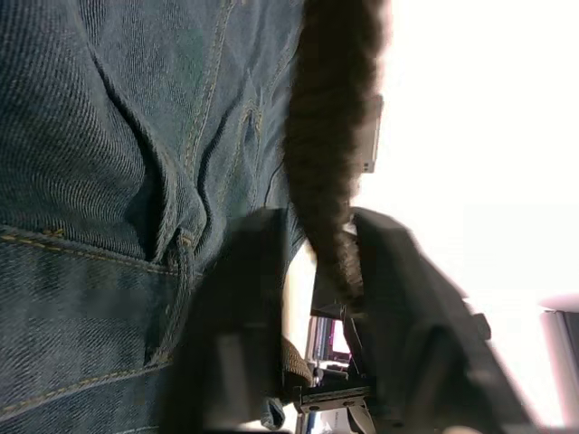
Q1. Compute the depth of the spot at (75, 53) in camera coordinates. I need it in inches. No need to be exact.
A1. Approximately 3 inches

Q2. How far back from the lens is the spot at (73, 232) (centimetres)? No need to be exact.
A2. Approximately 10 centimetres

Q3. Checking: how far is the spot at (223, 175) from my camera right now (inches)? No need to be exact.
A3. Approximately 8 inches

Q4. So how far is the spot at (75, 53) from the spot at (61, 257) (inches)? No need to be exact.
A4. Approximately 2 inches

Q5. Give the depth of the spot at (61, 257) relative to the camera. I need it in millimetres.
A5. Approximately 102 millimetres

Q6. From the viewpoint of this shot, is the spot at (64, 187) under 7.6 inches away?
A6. Yes

